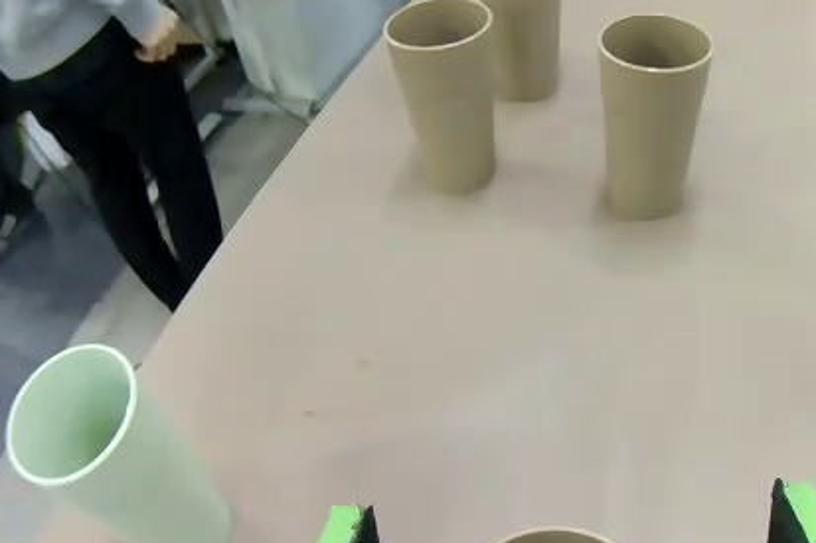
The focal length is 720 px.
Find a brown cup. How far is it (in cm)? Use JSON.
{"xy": [652, 145], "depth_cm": 53.2}
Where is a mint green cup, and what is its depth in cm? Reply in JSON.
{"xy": [91, 421], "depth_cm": 37.3}
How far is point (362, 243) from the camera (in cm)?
61.3
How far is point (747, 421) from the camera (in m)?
0.475
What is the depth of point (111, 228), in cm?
136.9
